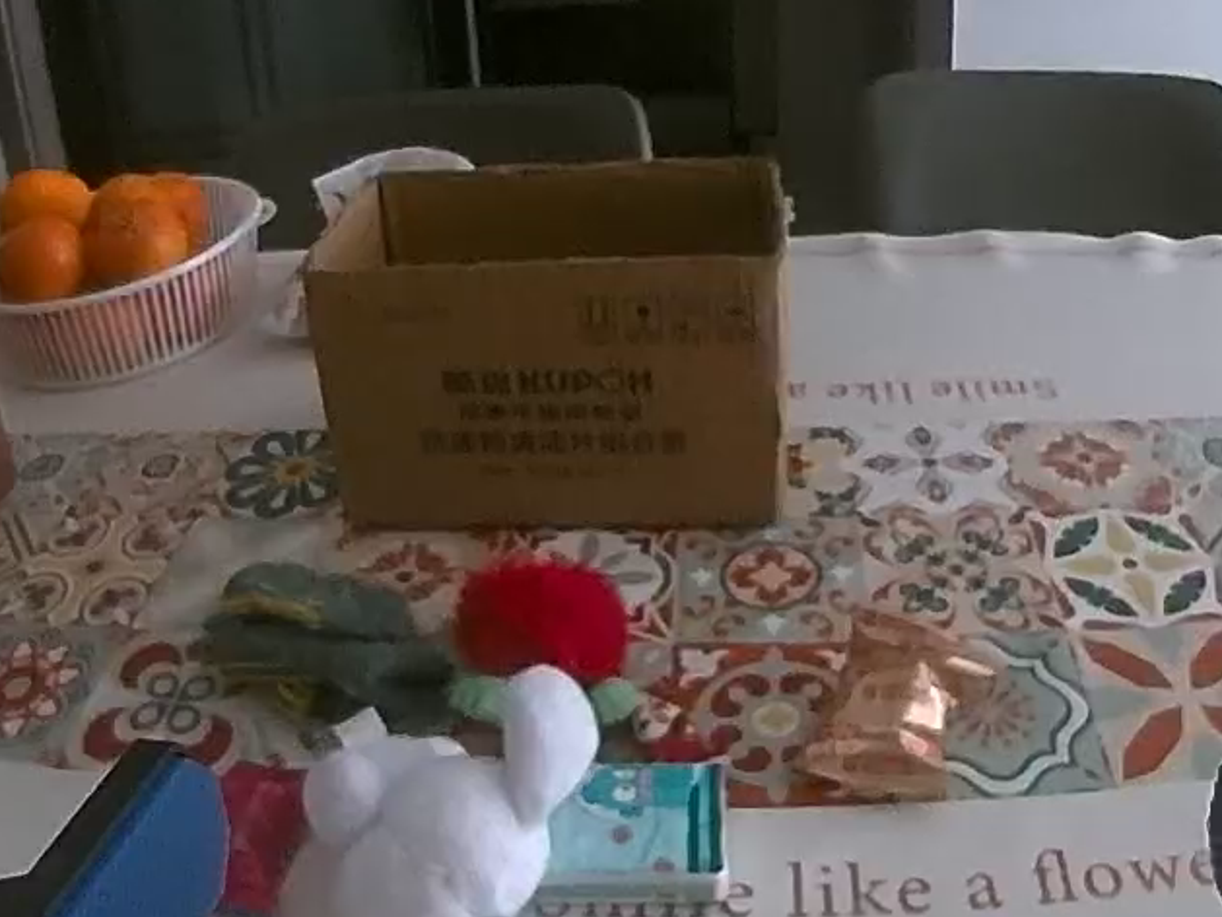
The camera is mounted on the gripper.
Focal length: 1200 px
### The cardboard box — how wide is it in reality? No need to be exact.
9 in

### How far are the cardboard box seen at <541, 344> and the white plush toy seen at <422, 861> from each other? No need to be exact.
10 in

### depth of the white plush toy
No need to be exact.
14 in

